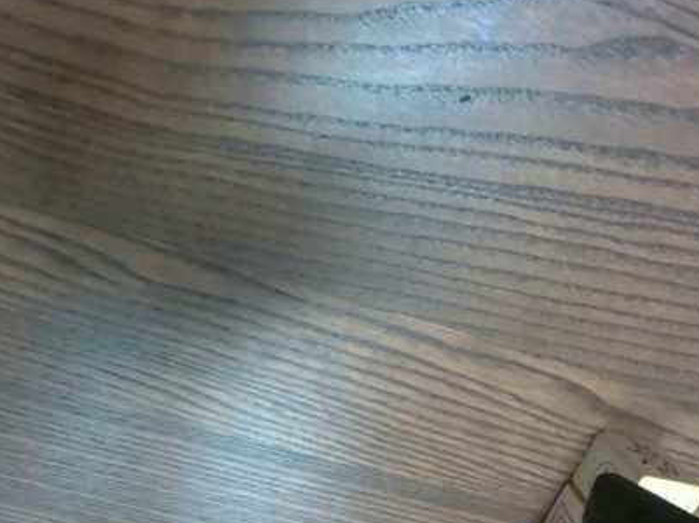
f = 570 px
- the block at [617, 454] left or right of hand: Right.
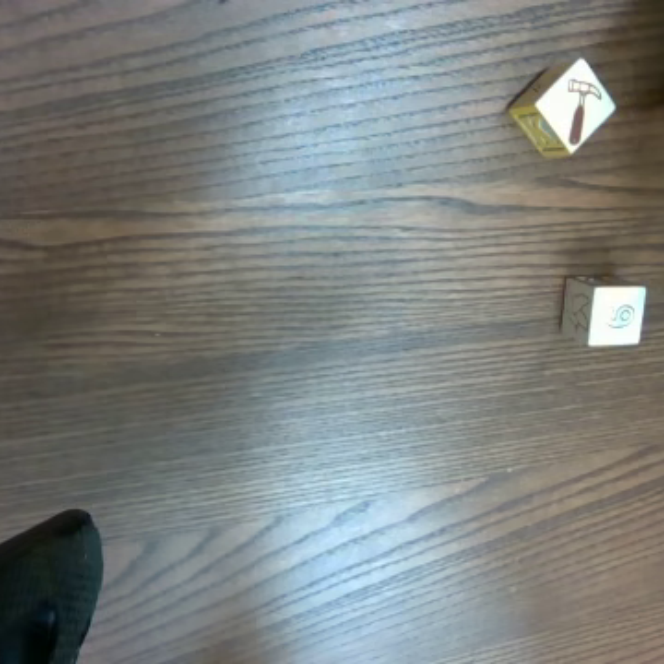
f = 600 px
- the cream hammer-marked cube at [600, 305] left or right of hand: Right.
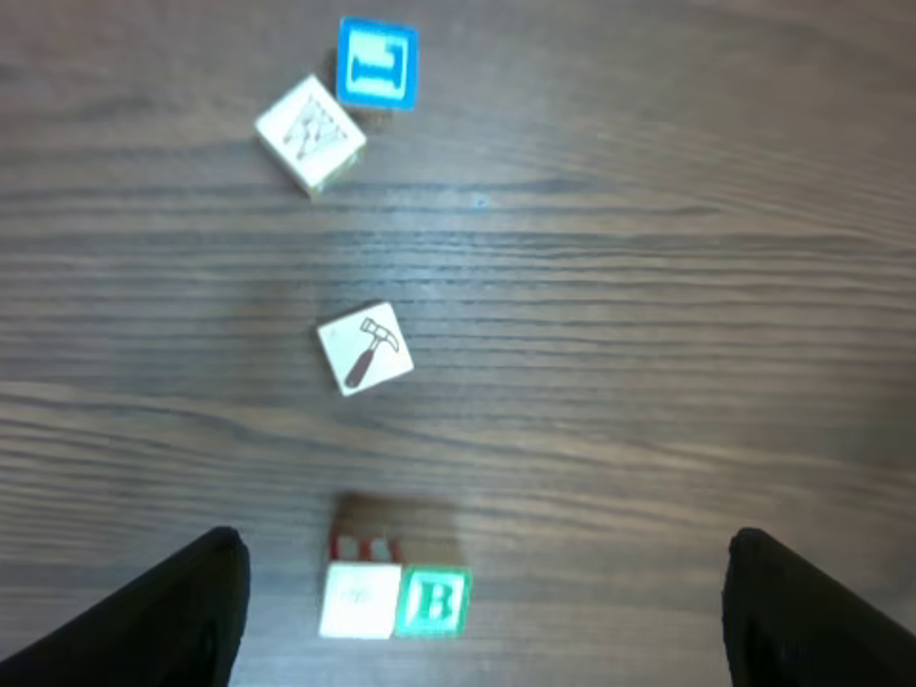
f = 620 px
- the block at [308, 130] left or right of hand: Left.
